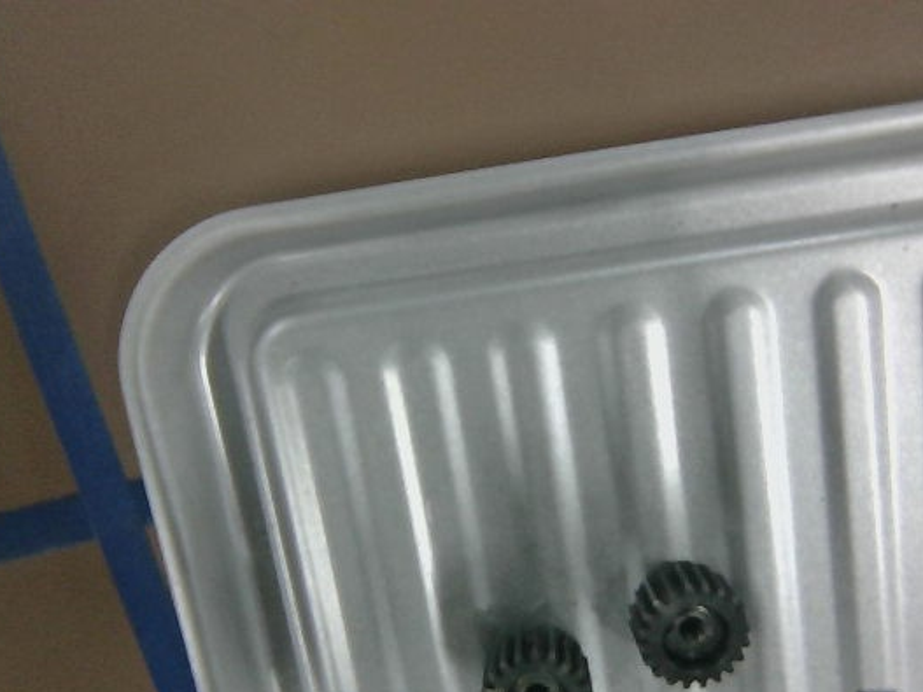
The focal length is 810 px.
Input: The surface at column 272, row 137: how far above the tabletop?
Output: 0.000 metres
